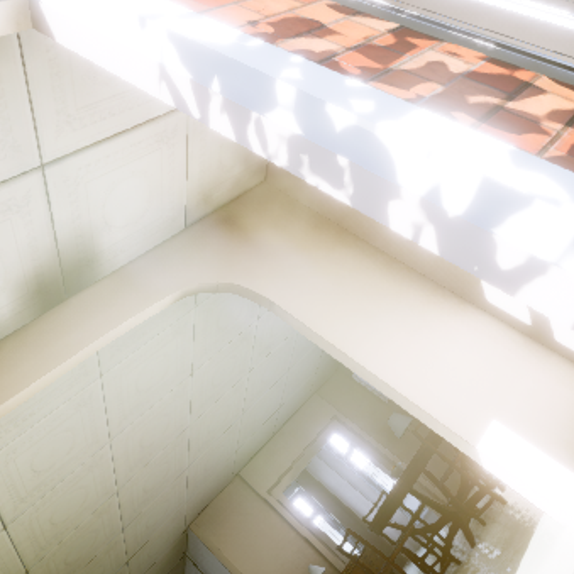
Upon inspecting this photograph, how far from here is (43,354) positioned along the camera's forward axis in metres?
2.98

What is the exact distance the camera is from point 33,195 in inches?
102

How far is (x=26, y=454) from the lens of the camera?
12.9ft

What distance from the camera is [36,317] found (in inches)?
123

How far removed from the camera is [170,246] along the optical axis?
372cm

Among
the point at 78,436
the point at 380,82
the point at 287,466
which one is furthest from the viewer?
the point at 287,466

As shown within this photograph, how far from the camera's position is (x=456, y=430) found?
10.1 ft

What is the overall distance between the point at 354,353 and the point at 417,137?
8.19 ft

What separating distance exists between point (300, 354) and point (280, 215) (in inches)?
169

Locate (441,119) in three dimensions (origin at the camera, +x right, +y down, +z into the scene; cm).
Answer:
(27, -31, 98)

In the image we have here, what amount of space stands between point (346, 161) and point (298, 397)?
8.66 m

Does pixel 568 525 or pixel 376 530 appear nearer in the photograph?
pixel 568 525

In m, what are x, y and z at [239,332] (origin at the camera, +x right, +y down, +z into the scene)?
(-0.53, 0.46, 5.85)

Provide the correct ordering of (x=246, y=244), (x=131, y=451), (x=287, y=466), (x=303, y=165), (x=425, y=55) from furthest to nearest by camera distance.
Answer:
(x=287, y=466) → (x=131, y=451) → (x=246, y=244) → (x=425, y=55) → (x=303, y=165)

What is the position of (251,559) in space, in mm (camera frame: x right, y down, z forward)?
(-552, 3792, 8139)

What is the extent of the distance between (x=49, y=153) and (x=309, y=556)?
293 inches

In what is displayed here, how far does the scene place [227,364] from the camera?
20.0ft

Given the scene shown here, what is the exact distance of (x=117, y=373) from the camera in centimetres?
431

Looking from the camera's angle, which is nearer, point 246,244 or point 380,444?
point 246,244

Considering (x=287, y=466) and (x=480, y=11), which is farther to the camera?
(x=287, y=466)

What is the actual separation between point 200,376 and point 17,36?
13.4 ft

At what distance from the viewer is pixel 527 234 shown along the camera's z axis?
2.89ft

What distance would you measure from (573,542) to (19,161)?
10.0ft
